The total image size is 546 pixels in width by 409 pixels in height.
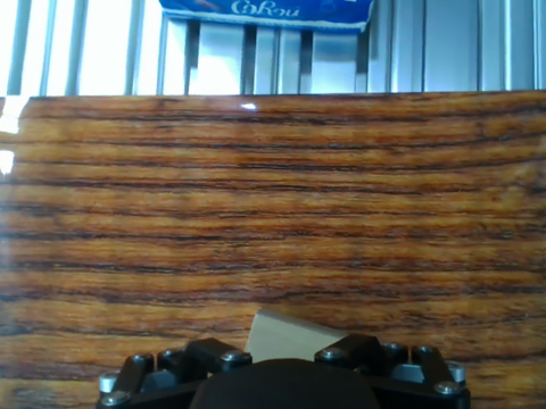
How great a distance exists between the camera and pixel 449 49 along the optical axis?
0.36 metres

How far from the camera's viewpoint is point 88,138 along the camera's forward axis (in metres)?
0.36

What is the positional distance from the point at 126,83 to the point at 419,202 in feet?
0.72

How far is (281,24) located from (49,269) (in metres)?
0.23

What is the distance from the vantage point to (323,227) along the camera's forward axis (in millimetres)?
347

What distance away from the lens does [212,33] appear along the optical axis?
36.7 cm

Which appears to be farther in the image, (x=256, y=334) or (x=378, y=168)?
(x=378, y=168)

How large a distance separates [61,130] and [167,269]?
0.12 metres

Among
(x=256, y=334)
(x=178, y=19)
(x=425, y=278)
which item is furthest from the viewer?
(x=178, y=19)

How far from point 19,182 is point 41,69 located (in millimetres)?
80

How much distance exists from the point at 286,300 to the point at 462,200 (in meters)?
0.14

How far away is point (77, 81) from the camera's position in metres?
0.36

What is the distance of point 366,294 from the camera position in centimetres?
34.1

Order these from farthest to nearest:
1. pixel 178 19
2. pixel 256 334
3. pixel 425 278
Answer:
pixel 178 19
pixel 425 278
pixel 256 334

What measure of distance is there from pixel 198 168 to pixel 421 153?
6.06 inches

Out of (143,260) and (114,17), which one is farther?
(114,17)

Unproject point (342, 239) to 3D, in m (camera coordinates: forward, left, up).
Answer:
(0.346, -0.047, -0.023)

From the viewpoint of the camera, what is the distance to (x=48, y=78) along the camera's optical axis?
0.37 metres

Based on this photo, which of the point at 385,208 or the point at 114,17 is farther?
the point at 114,17

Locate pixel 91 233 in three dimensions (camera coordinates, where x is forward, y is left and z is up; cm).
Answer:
(35.0, 12.1, -1.9)

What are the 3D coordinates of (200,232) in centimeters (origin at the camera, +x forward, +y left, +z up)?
(34.9, 4.9, -1.9)

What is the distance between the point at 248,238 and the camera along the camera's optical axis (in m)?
0.35

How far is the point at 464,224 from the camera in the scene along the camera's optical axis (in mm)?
345
